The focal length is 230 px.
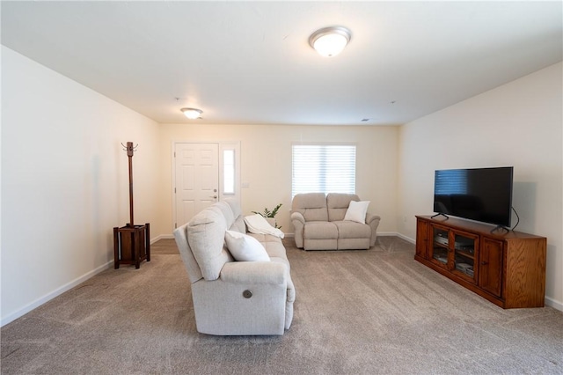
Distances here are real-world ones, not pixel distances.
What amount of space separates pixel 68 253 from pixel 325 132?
4683 millimetres

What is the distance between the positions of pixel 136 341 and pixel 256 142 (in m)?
3.94

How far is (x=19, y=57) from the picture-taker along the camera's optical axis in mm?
2139

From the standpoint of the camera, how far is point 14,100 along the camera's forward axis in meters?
2.10

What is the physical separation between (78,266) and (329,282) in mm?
3075

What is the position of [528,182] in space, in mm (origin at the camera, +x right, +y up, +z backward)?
(2725, 53, -2541)

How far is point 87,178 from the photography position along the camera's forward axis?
9.62ft

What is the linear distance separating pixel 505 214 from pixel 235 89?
11.2 ft

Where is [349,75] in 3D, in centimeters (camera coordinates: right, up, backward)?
(75, 124, -254)

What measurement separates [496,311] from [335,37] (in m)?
2.94

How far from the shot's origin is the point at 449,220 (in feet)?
10.6

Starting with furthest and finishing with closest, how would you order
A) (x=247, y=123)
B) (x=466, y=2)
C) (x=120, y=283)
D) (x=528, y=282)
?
(x=247, y=123)
(x=120, y=283)
(x=528, y=282)
(x=466, y=2)

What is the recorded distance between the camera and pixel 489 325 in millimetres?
2035

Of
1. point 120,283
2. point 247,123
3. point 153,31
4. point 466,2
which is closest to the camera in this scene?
point 466,2

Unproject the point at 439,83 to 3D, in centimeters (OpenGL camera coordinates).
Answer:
(191, 126, -278)

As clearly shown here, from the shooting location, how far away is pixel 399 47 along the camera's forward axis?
6.60 feet

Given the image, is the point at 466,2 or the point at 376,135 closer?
the point at 466,2

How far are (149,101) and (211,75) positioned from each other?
59.4 inches

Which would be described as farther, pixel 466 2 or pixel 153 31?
pixel 153 31

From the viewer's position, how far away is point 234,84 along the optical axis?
9.29 feet

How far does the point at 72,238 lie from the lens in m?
2.71

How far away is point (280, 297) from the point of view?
1.79 meters

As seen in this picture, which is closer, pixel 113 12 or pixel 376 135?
pixel 113 12
